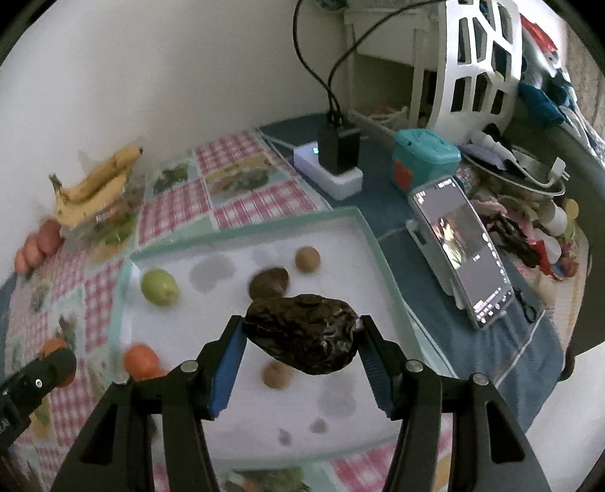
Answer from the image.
Operator: If I drew a straight line from the point at [432, 161] to the point at [295, 280], how long would it be (mm)? A rough figure will do.
Robot: 216 mm.
Operator: which is nearer, the point at [432, 161] or the point at [402, 326]
Robot: The point at [402, 326].
Operator: How far is the point at [406, 176] from the point at [153, 350] (mm)? A rough figure will do.
Robot: 372 mm.
